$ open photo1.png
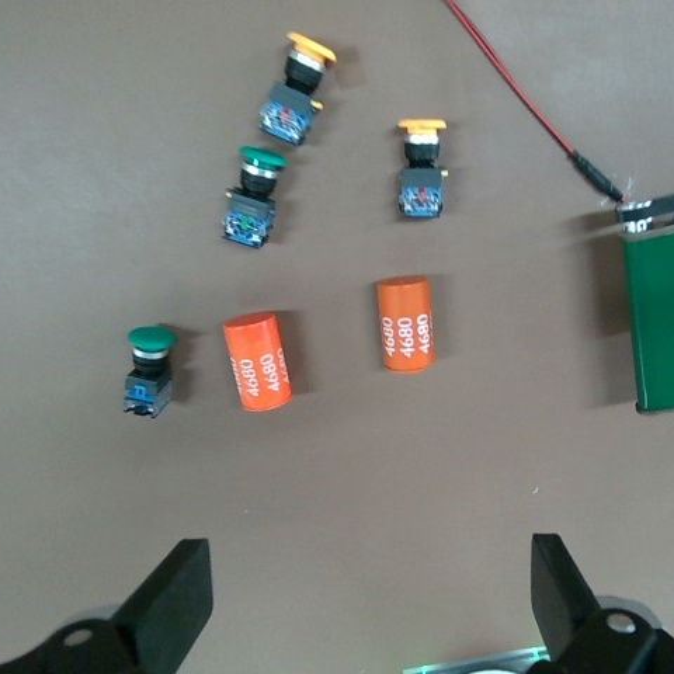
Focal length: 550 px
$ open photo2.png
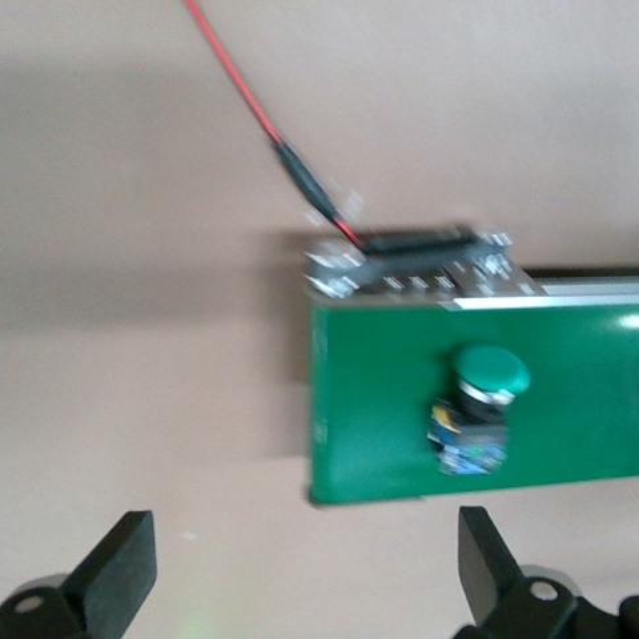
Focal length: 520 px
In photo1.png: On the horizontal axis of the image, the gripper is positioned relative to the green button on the right.
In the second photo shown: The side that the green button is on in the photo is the right.
